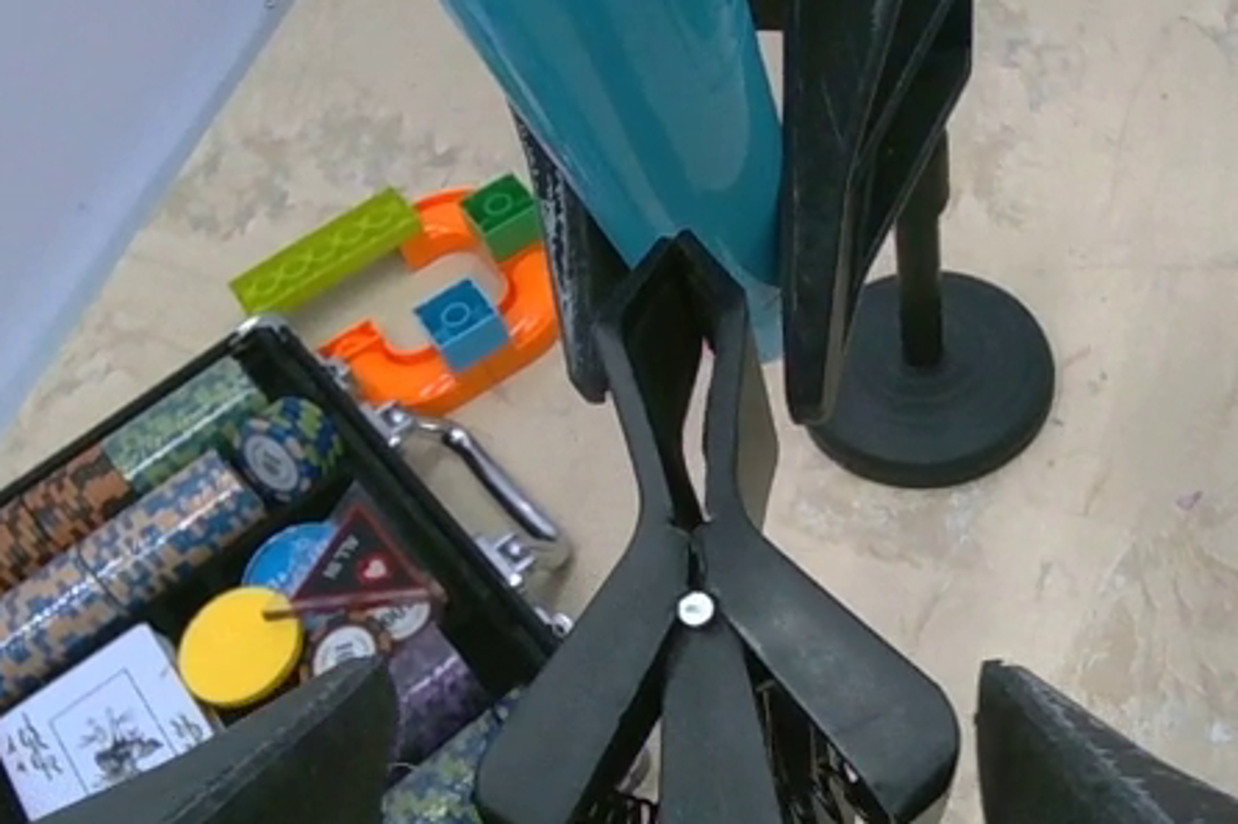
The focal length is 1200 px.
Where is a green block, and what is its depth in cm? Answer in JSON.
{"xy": [373, 226], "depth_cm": 59.2}
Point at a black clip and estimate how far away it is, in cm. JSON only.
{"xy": [717, 647], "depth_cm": 12.8}
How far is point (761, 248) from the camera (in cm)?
18.6
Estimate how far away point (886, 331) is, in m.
0.52
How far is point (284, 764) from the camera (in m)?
0.11
